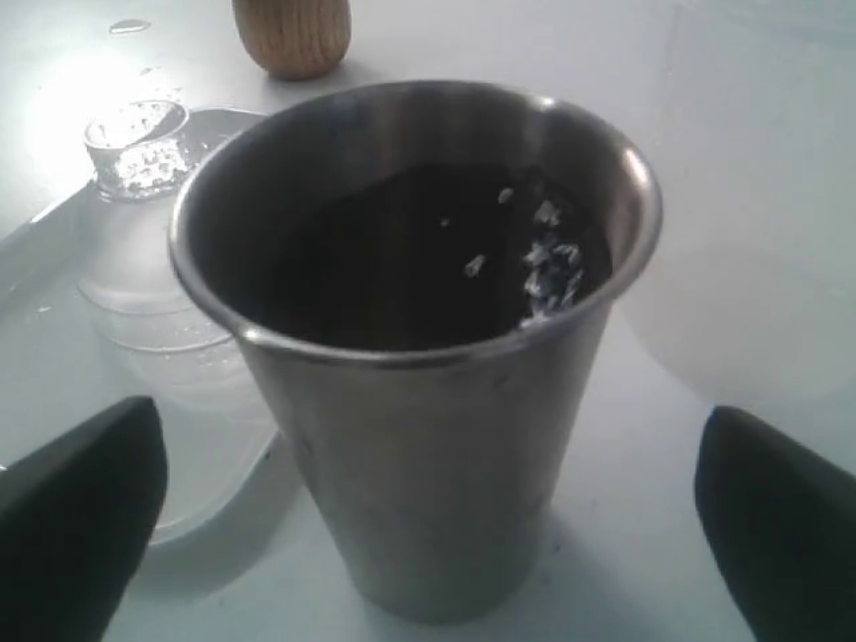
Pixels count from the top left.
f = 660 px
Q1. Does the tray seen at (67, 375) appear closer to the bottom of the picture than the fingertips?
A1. no

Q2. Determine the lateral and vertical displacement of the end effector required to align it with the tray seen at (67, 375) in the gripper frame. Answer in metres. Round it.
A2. left 0.14, then down 0.05

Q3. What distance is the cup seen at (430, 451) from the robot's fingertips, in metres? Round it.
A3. 0.01

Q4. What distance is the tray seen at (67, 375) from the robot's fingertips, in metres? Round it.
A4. 0.20

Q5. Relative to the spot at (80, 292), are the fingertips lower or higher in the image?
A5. lower

